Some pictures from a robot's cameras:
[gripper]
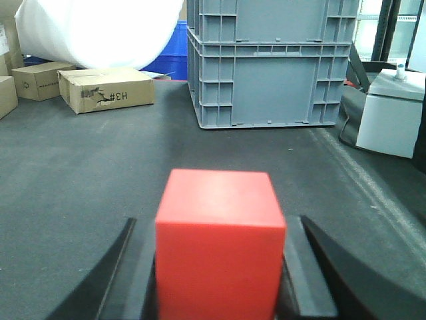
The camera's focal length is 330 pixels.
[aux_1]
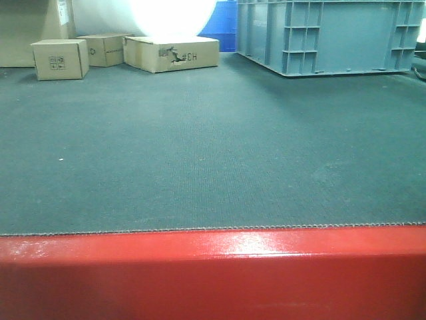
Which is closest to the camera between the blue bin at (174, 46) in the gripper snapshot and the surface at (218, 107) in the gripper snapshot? the surface at (218, 107) in the gripper snapshot
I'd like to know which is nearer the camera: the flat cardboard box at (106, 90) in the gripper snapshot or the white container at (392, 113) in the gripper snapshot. the white container
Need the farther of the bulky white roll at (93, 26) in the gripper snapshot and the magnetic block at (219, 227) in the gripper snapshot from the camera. the bulky white roll
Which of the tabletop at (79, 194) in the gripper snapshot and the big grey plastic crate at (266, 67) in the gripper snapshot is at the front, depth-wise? the tabletop
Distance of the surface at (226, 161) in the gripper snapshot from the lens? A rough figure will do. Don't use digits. twenty-nine inches
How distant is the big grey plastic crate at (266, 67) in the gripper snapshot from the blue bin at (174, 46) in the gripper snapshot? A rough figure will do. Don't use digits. thirty-three inches
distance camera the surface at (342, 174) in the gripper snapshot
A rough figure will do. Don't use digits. twenty-seven inches
